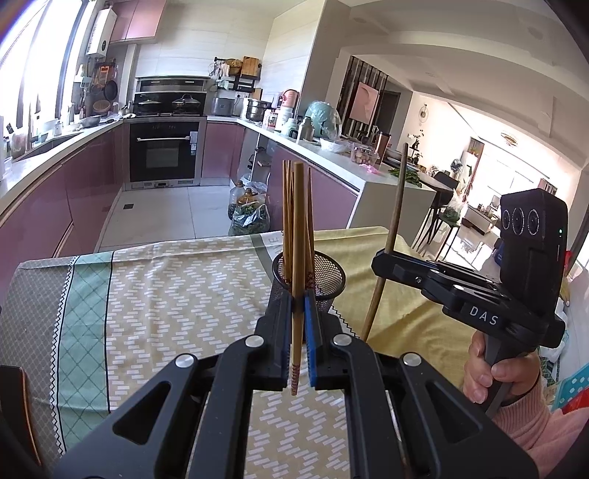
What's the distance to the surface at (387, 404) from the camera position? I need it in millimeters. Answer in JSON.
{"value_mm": 46}
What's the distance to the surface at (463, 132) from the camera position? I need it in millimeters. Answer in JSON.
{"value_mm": 4782}
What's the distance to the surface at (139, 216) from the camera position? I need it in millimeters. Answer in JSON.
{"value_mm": 1593}
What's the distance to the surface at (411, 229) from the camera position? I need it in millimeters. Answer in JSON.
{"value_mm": 1105}
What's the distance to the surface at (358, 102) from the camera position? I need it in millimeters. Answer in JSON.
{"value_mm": 3219}
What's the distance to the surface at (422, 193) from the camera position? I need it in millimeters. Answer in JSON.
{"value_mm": 985}
